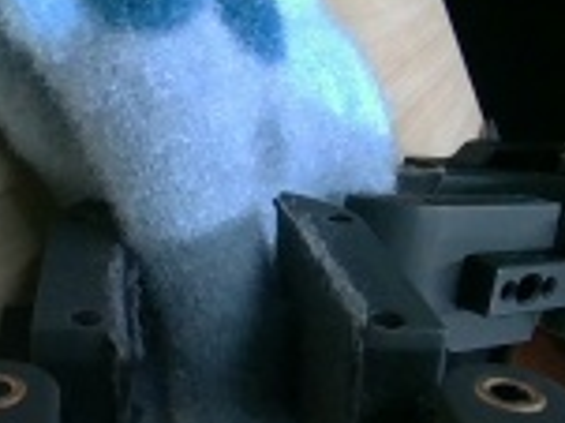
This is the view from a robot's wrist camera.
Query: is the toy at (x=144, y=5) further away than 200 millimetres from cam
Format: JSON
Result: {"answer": false}
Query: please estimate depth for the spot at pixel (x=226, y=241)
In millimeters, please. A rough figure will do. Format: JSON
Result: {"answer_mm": 84}
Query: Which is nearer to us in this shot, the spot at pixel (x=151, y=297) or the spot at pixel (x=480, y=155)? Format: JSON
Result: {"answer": "spot at pixel (x=151, y=297)"}
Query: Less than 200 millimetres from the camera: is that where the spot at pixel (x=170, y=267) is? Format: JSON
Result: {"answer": true}
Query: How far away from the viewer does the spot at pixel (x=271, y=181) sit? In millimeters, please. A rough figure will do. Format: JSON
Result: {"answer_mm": 94}
